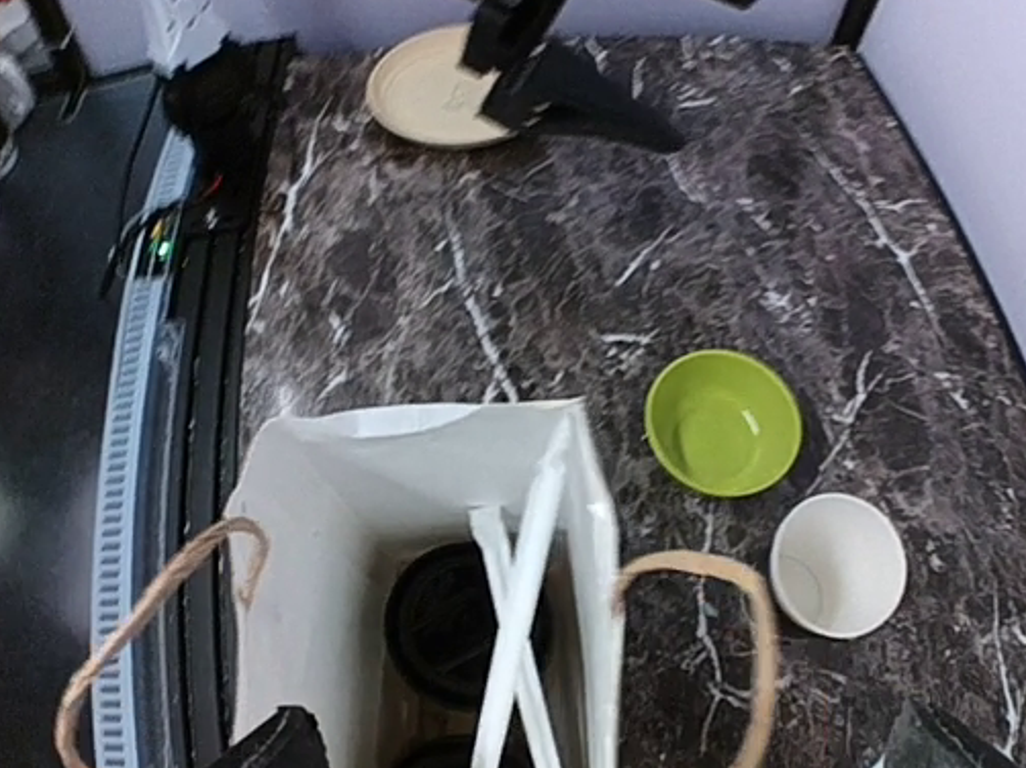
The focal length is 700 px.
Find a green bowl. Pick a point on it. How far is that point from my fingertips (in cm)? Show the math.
Where the fingertips would meet: pixel (611, 755), depth: about 9.4 cm
Green bowl: pixel (724, 423), depth: about 53.2 cm
Forward = object depth - fingertip depth = 53.2 - 9.4 = 43.8 cm
Right of the fingertips: about 8.8 cm
Down from the fingertips: about -3.4 cm
Distance = sqrt(forward^2 + right^2 + down^2) = sqrt(43.8^2 + 8.8^2 + (-3.4)^2) = 44.8 cm
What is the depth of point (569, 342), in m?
0.563
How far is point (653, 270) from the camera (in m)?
0.604
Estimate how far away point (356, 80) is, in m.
0.680
